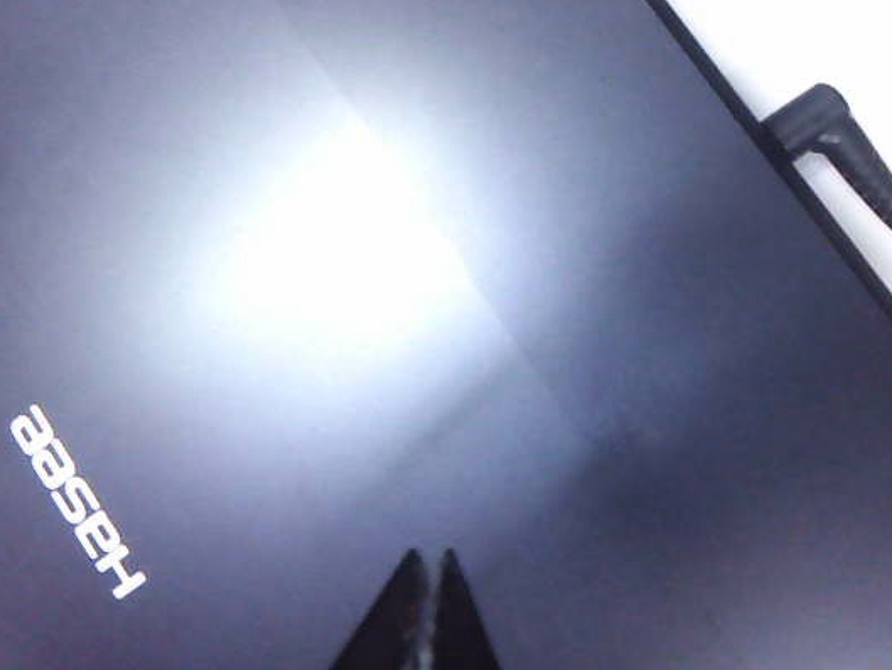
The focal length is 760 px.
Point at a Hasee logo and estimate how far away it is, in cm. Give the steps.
Pixel: (76, 502)
Edges: (22, 416), (132, 590)
Size in pixels = √((132 - 22)² + (590 - 416)²) = 206 px
Actual size ≈ 4.8 cm
Distance from the camera = focal length × actual size / size in pixels = 760 × 4.8 / 206 = 17.7 cm
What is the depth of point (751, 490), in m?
0.152
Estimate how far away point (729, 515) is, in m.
0.153
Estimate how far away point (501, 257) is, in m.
0.163
